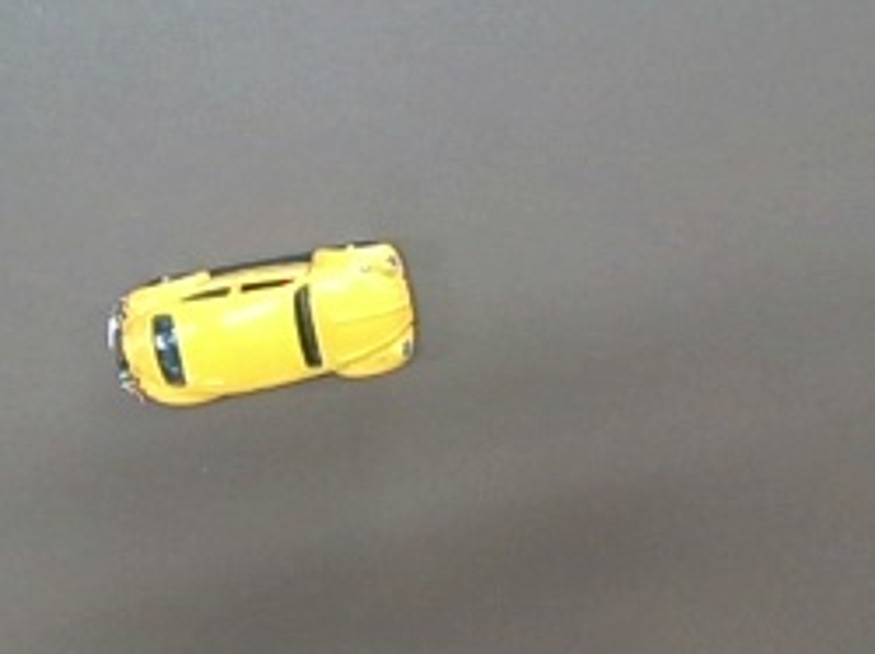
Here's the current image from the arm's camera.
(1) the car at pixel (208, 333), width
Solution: 4.5 centimetres
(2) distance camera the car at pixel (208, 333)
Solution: 47.1 centimetres
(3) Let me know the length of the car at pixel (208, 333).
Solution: 10.7 centimetres
